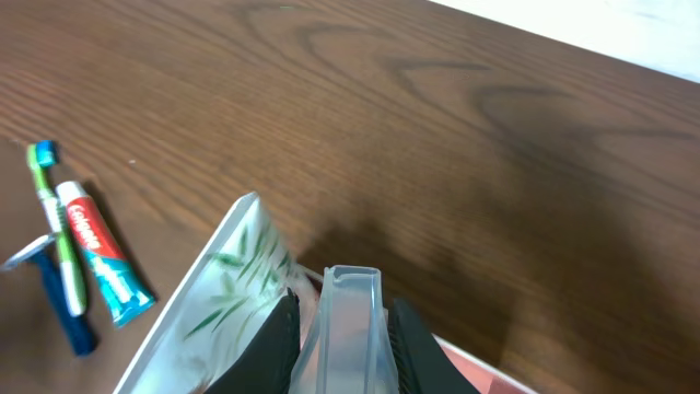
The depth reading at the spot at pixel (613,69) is 369mm.
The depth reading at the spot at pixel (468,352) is 285mm.
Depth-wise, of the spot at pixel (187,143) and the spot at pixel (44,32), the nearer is the spot at pixel (187,143).
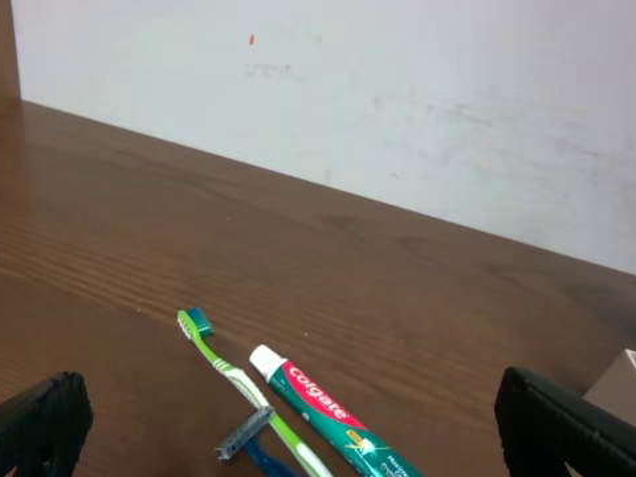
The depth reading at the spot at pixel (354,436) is 267mm.
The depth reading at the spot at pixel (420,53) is 530mm.
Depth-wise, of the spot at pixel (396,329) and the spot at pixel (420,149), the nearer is the spot at pixel (396,329).
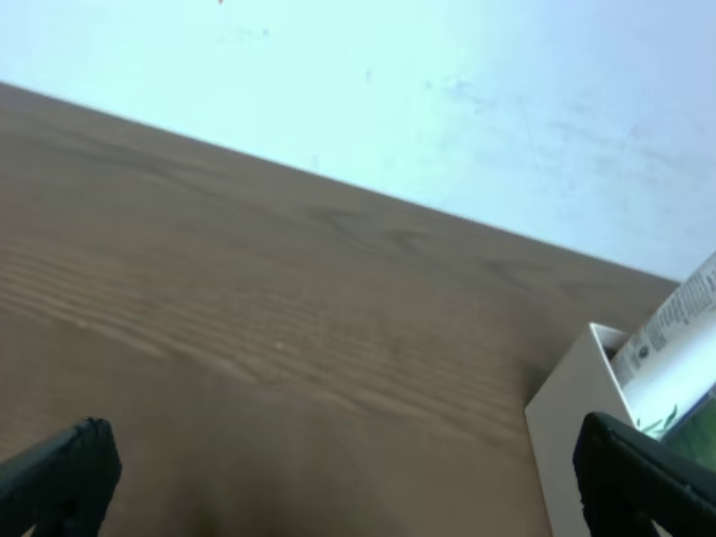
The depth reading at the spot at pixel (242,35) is 532mm.
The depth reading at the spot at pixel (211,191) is 510mm.
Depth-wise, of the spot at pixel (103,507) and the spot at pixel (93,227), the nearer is the spot at pixel (103,507).
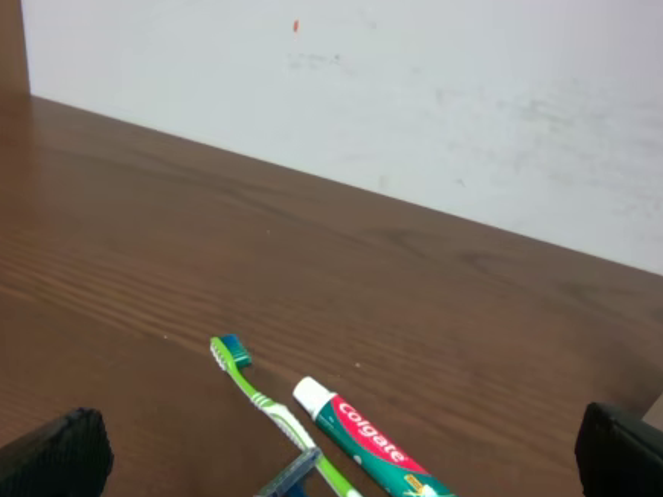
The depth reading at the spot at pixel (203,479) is 259mm.
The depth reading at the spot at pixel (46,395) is 284mm.
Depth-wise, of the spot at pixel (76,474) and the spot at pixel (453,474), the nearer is the spot at pixel (76,474).
